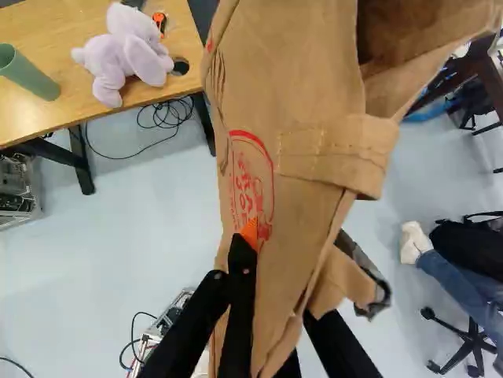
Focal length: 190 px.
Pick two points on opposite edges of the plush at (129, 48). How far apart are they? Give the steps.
Actual size ≈ 24.9 cm
Edges: (89, 71), (160, 31)
Apparent size = sqrt((160 - 89)^2 + (71 - 31)^2) = 81 px
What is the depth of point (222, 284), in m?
0.122
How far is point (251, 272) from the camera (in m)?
0.124
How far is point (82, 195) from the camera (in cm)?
126.4
